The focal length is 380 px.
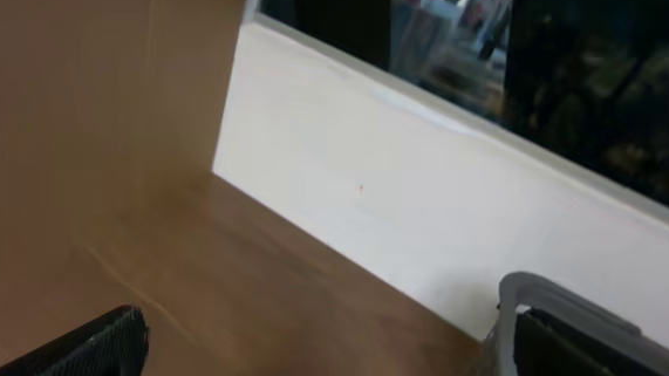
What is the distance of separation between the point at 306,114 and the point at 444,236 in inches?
13.98

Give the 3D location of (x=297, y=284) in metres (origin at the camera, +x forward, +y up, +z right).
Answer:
(0.725, -0.184, -0.072)

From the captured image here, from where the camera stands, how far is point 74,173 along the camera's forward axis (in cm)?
57.8

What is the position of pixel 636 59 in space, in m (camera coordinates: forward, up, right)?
(0.592, 0.200, 0.469)

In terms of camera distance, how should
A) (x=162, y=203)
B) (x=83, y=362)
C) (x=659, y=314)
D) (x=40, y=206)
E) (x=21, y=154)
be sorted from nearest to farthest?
(x=83, y=362)
(x=21, y=154)
(x=40, y=206)
(x=659, y=314)
(x=162, y=203)

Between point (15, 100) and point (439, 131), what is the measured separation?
0.60 metres

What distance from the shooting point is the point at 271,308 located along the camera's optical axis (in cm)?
65.9

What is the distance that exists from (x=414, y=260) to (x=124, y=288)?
1.718ft

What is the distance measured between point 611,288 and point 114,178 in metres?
0.86

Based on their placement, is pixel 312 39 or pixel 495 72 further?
pixel 312 39

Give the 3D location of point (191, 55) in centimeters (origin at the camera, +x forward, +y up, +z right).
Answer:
(66.1, 23.1, -24.9)

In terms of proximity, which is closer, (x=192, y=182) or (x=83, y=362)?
(x=83, y=362)

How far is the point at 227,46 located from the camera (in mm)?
730

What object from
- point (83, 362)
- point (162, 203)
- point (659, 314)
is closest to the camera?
point (83, 362)

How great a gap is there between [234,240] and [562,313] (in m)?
0.57

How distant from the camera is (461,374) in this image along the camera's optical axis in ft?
2.23

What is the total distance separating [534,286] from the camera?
0.48 m

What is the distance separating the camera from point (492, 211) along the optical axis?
26.10 inches

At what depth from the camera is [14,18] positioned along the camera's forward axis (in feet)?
1.33

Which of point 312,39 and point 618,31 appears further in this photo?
point 312,39

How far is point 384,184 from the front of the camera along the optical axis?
734 millimetres

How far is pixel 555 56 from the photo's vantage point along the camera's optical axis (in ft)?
2.08

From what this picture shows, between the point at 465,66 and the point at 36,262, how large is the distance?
782 millimetres
